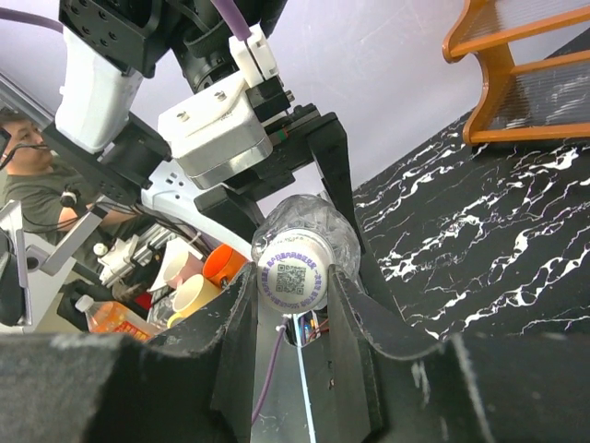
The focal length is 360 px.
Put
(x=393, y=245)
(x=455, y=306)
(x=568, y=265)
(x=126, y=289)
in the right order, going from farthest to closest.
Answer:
(x=126, y=289) → (x=393, y=245) → (x=455, y=306) → (x=568, y=265)

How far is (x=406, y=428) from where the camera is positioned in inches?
1.55

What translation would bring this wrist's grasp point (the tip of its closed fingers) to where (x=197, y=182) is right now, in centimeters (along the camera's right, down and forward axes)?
(-4.5, -3.9, 1.8)

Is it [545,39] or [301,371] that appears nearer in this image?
[301,371]

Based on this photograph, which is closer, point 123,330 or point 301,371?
point 301,371

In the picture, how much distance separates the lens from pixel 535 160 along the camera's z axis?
0.51 meters

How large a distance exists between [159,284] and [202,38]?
0.89 m

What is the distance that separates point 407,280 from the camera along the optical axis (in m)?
0.52

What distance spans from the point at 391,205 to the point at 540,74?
0.34 metres

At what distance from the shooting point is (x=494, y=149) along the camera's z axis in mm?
575

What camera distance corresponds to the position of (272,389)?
54.3 cm

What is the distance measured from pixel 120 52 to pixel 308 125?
155 millimetres

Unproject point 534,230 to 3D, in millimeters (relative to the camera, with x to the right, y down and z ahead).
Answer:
(295, 6, 447)

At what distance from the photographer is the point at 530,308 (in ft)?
1.29

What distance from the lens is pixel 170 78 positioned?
662 millimetres

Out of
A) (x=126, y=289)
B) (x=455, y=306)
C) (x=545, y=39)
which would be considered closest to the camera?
(x=455, y=306)

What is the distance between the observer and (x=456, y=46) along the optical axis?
0.53m

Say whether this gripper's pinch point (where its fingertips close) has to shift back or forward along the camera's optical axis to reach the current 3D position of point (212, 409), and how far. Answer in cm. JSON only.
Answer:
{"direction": "back", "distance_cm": 9.3}

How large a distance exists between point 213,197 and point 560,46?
73.5 cm

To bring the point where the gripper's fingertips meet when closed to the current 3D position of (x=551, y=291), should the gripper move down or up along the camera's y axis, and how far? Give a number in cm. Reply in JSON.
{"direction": "down", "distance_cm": 5.2}

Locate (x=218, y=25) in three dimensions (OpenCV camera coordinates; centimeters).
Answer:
(-5.0, -12.4, 22.3)

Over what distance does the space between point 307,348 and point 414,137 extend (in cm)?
46.9

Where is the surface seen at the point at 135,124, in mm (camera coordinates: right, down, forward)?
(-206, -128, 455)

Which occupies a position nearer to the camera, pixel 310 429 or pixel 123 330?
pixel 310 429

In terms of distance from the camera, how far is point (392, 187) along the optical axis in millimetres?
677

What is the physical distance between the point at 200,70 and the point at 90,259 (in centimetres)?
139.5

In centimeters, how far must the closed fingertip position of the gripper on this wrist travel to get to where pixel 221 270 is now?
56.2
